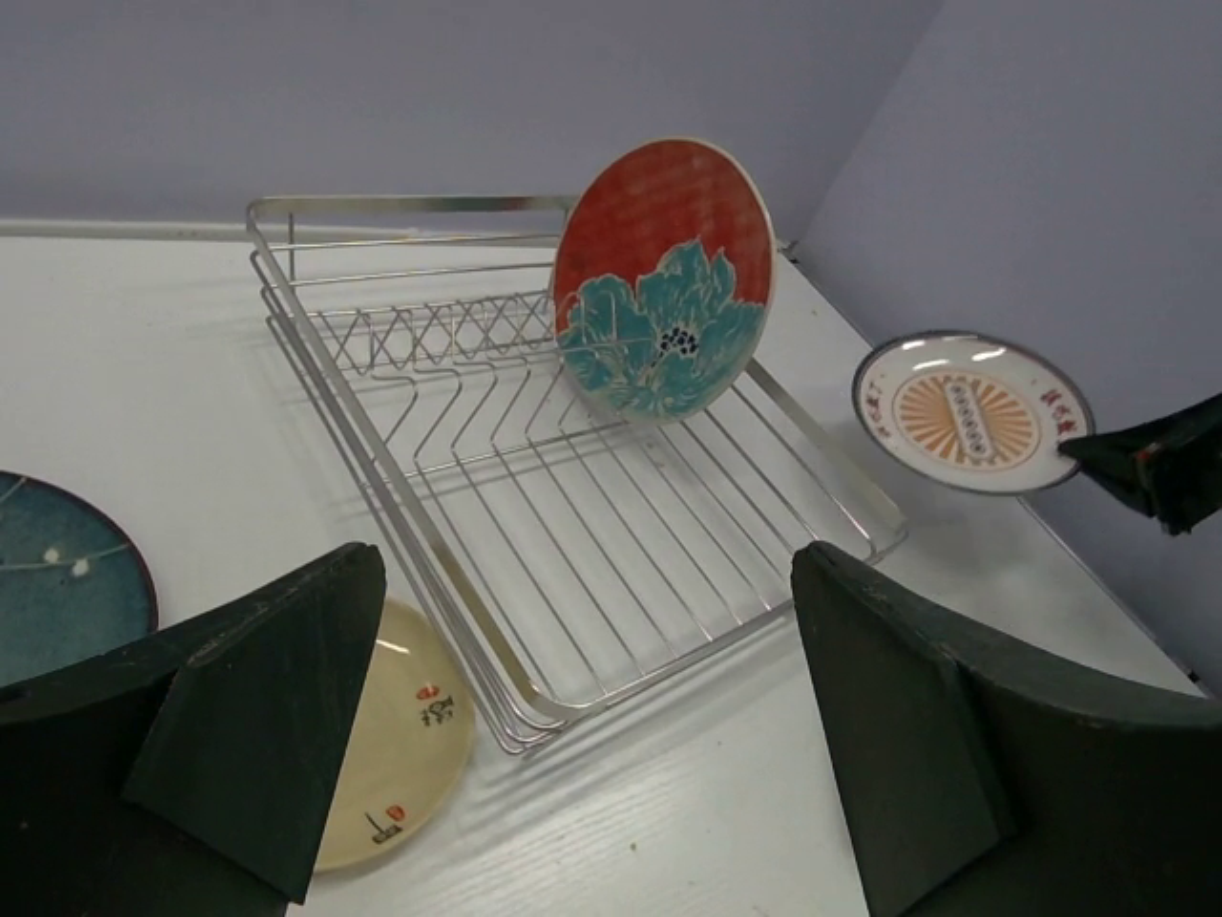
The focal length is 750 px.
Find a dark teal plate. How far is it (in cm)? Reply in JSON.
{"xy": [79, 597], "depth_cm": 37.3}
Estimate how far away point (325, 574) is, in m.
0.122
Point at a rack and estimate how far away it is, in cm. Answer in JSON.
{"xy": [587, 553], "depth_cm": 53.0}
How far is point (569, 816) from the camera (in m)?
0.406
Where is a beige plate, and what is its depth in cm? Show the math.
Pixel: (413, 730)
Endpoints: (380, 853), (439, 636)
Size in the image = √((439 − 380)² + (853 − 636)²) = 225 px
Real size ≈ 12.1 cm
Depth = focal length × real size ÷ size in the image = 750 × 12.1 ÷ 225 = 40.3 cm
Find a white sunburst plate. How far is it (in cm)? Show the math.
Pixel: (969, 409)
Endpoints: (856, 373), (1060, 442)
Size in the image = √((1060 − 856)² + (442 − 373)²) = 215 px
Real size ≈ 17.6 cm
Depth = focal length × real size ÷ size in the image = 750 × 17.6 ÷ 215 = 61.4 cm
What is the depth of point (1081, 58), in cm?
74.2
